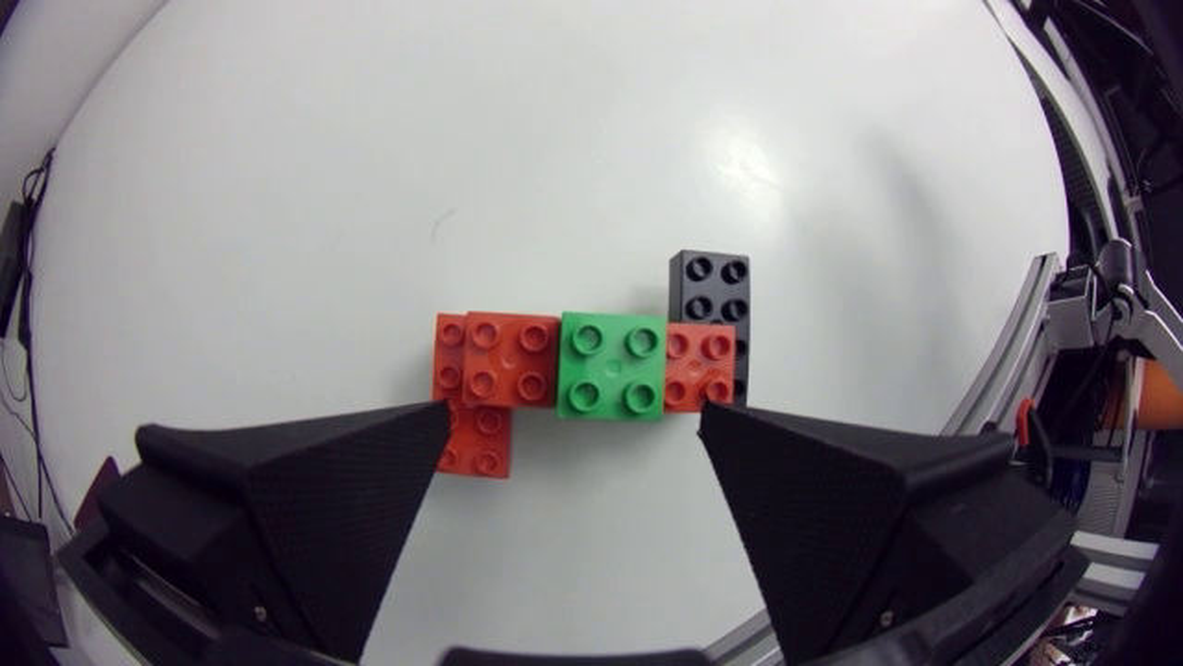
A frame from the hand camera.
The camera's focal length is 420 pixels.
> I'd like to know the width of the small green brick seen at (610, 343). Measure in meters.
0.03 m
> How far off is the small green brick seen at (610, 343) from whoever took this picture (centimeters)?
12 cm
